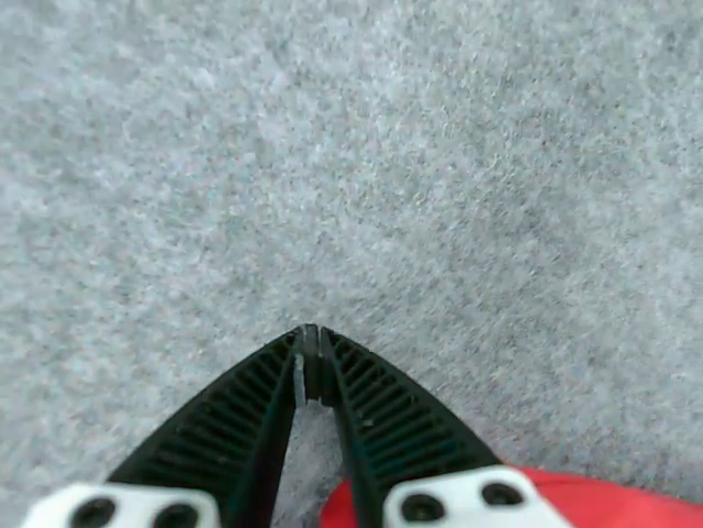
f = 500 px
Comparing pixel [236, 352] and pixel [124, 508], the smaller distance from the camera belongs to pixel [124, 508].
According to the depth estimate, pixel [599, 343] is 6 inches from the camera.
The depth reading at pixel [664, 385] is 7 inches.
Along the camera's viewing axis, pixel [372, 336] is 6 inches out.
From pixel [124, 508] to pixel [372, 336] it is 3 inches.
